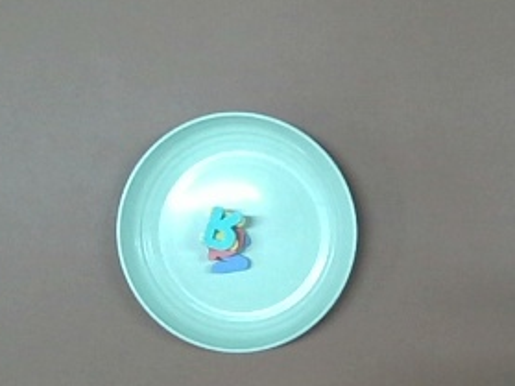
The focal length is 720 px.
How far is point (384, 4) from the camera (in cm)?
60.5
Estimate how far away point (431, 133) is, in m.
0.612
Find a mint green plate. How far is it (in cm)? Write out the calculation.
Position in the image: (255, 165)
Edges: (117, 232), (357, 232)
Span in pixels = 357 - 117 = 240 px
Actual span ≈ 20.0 cm
Depth = focal length * actual span / span in pixels = 720 * 20.0 / 240 = 60.0 cm
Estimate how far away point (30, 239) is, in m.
0.620
